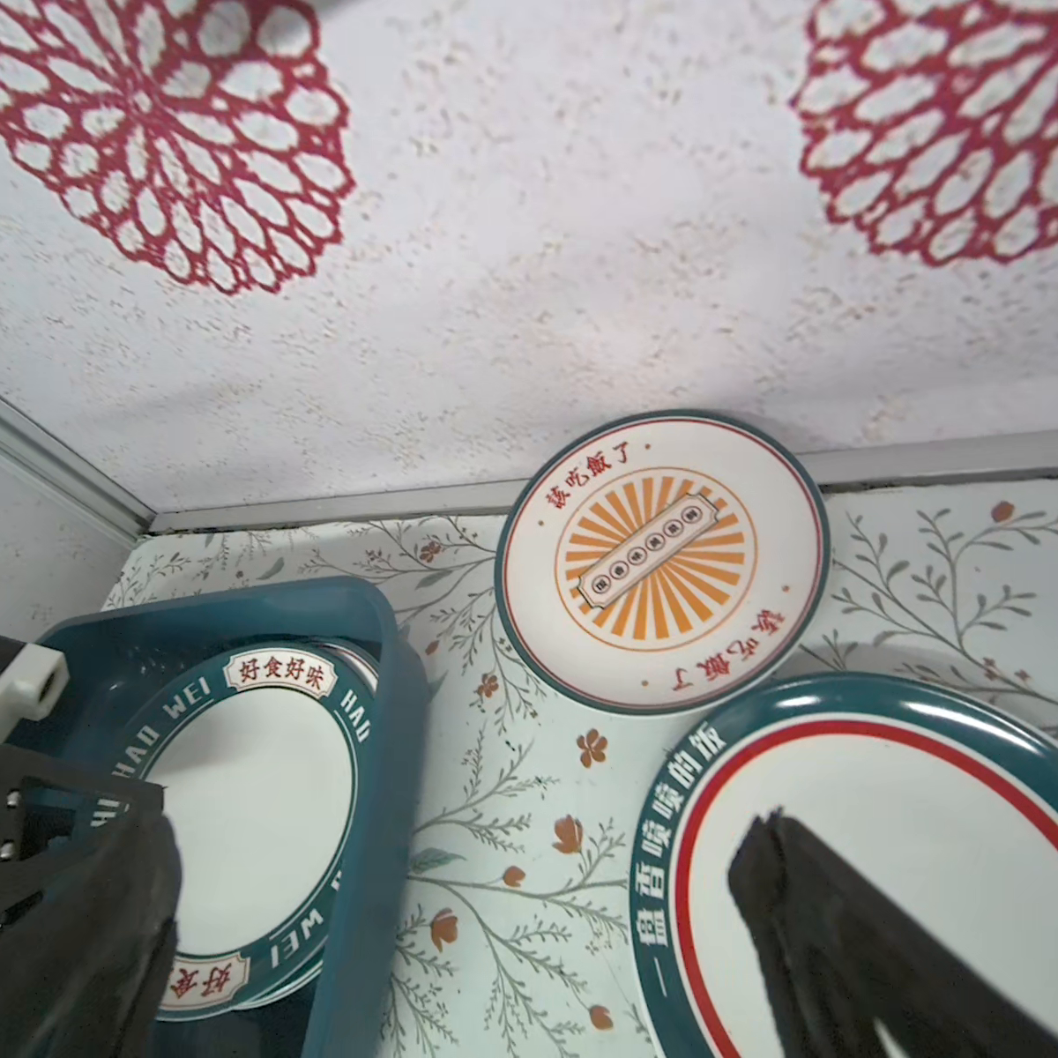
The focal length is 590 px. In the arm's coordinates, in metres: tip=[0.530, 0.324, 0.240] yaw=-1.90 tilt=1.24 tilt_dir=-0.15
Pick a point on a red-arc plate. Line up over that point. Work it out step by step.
Red-arc plate: at (959, 796)
Going straight down, the gripper lands at: (708, 979)
Offset right in the picture ~ 0.106 m
Offset up in the picture ~ 0.048 m
Picture right, in the arm's axes = (cos(yaw), sin(yaw)) = (cos(-1.90), sin(-1.90)) = (-0.323, -0.946)
Picture up, in the arm's axes = (-sin(yaw), cos(yaw)) = (0.946, -0.323)
Move = offset right * picture right + offset up * picture up = 0.106 * (-0.323, -0.946) + 0.048 * (0.946, -0.323) = (0.011, -0.116) m
Goal = tip + move = (0.530, 0.324) + (0.011, -0.116) = (0.541, 0.208) m
Length of the move = sqrt(0.011**2 + (-0.116)**2) = 0.117 m
Lined up already (within 0.02 m)? 0.117 >= 0.02, so no
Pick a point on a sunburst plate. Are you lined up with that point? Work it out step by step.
Sunburst plate: at (657, 558)
Going straight down, the gripper lands at: (708, 979)
Offset right in the picture ~ 0.021 m, ignoring height (the point only appears left of the landing spot because of the viewpoint)
Offset up in the picture ~ 0.179 m
Picture right, in the arm's axes = (cos(yaw), sin(yaw)) = (cos(-1.90), sin(-1.90)) = (-0.323, -0.946)
Picture up, in the arm's axes = (-sin(yaw), cos(yaw)) = (0.946, -0.323)
Move = offset right * picture right + offset up * picture up = 0.021 * (-0.323, -0.946) + 0.179 * (0.946, -0.323) = (0.163, -0.078) m
Goal = tip + move = (0.530, 0.324) + (0.163, -0.078) = (0.693, 0.246) m
Length of the move = sqrt(0.163**2 + (-0.078)**2) = 0.181 m
Lined up (within 0.02 m)? 0.181 >= 0.02, so no
